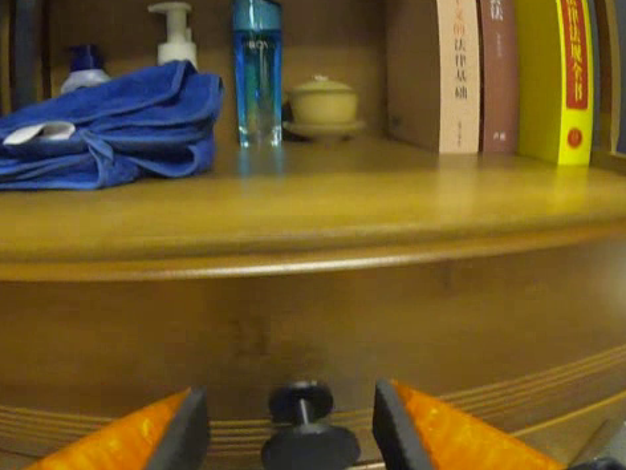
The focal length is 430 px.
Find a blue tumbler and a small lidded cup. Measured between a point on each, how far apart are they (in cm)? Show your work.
Blue tumbler: at (257, 69), depth ≈ 43.5 cm
Small lidded cup: at (325, 104), depth ≈ 42.1 cm
Difference in the image plane ≈ 8.5 cm
Depth difference = 43.5 - 42.1 = 1.4 cm
Total distance = sqrt(difference in the image plane^2 + depth difference^2) = sqrt(8.5^2 + 1.4^2) = 8.6 cm
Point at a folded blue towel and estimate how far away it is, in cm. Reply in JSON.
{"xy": [98, 140], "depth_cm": 24.9}
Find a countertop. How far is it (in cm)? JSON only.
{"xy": [272, 211], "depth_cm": 20.1}
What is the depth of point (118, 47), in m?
0.459
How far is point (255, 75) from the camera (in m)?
0.438
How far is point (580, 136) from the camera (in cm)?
29.9
